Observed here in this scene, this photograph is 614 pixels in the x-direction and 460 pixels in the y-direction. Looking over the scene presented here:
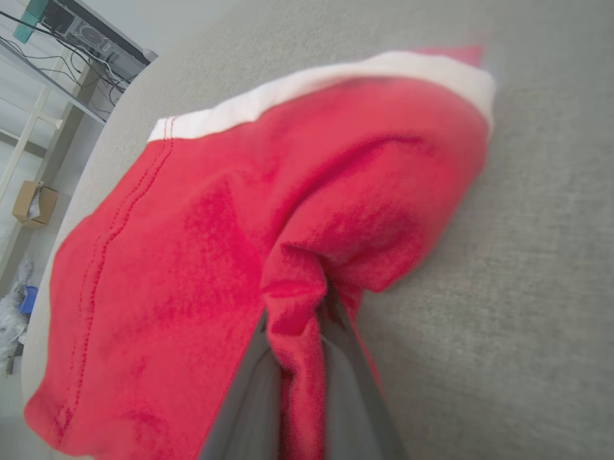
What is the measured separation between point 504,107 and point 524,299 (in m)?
0.069

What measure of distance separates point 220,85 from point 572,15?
9.13 inches

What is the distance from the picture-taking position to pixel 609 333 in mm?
79

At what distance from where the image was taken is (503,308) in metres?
0.093

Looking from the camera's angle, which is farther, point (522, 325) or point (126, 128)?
point (126, 128)

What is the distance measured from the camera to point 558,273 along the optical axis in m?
0.089

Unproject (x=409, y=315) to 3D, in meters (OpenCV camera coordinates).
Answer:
(0.034, 0.028, 0.107)

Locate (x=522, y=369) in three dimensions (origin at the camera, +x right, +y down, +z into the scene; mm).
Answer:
(58, 38, 86)

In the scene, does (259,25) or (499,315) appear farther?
(259,25)

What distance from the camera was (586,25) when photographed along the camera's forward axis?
11.0 cm

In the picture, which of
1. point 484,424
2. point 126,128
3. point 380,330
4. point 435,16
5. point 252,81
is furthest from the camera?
point 126,128

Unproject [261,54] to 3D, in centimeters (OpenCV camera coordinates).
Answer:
(-3.6, -13.8, 24.5)

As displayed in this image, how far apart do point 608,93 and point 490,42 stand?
50mm

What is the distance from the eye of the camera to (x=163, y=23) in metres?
0.754

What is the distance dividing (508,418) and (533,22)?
0.142 meters

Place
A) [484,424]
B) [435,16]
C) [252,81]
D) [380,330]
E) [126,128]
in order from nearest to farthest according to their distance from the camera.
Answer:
[484,424], [380,330], [435,16], [252,81], [126,128]

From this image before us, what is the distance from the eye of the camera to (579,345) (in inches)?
3.19

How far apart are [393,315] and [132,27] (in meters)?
1.005

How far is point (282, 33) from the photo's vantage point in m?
0.241

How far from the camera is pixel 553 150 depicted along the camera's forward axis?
0.329 feet

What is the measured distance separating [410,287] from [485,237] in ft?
0.094

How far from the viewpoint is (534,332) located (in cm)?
8.7

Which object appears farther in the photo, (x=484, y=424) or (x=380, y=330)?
(x=380, y=330)
